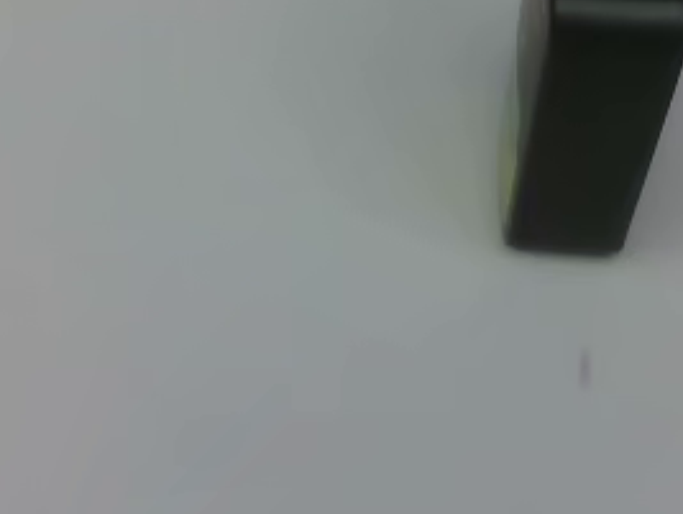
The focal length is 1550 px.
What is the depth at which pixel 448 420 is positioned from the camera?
1.335 feet

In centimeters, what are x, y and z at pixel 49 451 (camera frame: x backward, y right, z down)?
(-39.7, -7.4, 4.9)

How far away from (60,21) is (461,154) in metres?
0.130

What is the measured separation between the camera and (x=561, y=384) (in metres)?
0.415

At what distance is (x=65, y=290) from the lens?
422 millimetres

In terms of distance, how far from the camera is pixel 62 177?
17.39 inches

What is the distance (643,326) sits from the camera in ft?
1.396

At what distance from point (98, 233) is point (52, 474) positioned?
0.238ft

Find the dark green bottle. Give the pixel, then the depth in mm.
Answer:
[599, 75], 360 mm

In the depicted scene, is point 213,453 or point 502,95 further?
point 502,95

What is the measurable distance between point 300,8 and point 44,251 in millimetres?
115

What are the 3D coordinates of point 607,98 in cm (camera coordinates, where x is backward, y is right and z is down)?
(-36.8, 6.3, -3.8)

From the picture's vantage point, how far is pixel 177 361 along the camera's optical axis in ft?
1.352

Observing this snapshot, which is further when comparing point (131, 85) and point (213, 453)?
point (131, 85)

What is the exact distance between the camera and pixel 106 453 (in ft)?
1.303

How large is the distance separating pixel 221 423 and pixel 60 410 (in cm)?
4.2

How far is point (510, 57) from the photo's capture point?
0.474 meters
